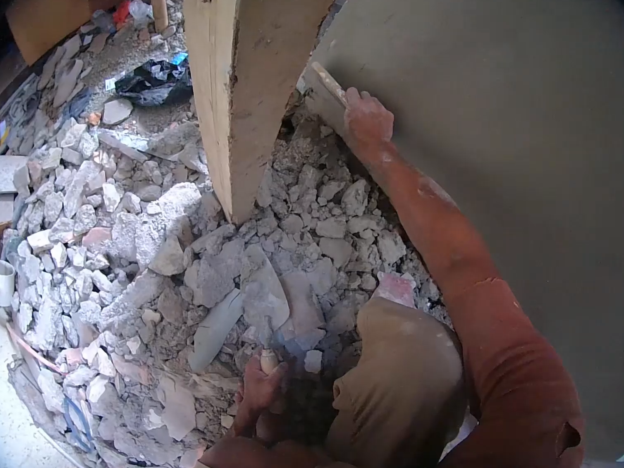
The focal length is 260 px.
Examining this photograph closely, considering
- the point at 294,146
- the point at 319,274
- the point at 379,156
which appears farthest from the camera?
the point at 294,146

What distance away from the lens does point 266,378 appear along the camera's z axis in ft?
1.314

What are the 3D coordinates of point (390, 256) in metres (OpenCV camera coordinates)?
(0.227, 0.064, 0.713)

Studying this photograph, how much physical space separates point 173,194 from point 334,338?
508mm

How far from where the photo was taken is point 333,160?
68.6cm

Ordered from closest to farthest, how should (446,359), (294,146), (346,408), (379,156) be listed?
(446,359), (346,408), (379,156), (294,146)

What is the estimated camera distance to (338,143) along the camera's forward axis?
686mm

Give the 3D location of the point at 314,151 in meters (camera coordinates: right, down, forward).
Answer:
(0.006, -0.212, 0.628)

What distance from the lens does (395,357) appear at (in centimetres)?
22.8

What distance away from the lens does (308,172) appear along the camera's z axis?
2.108 ft

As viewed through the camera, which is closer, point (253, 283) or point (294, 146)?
point (253, 283)

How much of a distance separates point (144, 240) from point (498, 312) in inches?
23.58

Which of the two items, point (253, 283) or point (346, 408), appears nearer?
point (346, 408)

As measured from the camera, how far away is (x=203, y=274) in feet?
1.449

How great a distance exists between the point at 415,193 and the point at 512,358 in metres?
0.263

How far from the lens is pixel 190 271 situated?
1.536 feet

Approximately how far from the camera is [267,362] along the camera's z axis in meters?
0.427

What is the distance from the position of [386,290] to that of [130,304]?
2.078 ft

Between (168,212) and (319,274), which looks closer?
(168,212)

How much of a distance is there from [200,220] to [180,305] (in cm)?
19.0

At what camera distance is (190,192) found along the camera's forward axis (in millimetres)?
531

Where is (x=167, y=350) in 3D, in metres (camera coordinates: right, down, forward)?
(-0.311, 0.246, 0.441)

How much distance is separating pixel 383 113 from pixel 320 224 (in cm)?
32.7
